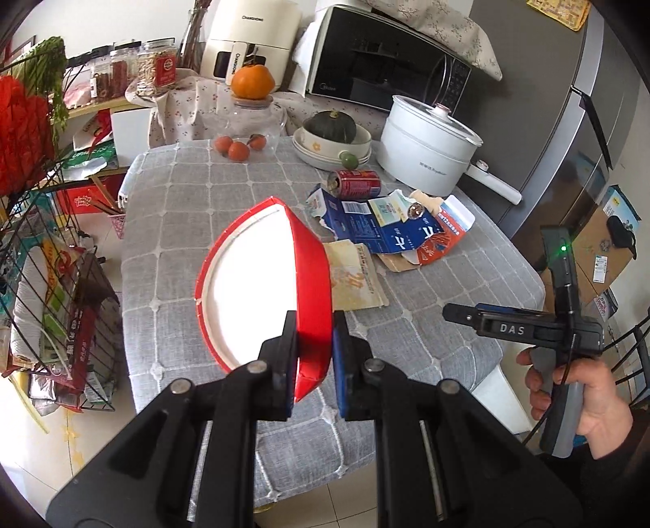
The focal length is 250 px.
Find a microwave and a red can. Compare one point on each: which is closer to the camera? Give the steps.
Microwave: at (366, 59), depth ≈ 45.0 cm
Red can: at (344, 184), depth ≈ 39.4 cm
Compare the depths: 39.4 < 45.0
Closer: red can
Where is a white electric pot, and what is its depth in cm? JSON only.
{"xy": [425, 149], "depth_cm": 43.6}
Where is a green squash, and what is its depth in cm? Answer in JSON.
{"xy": [332, 125], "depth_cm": 44.1}
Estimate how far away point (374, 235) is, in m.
0.359
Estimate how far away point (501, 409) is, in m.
0.292
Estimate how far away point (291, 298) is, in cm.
15.2
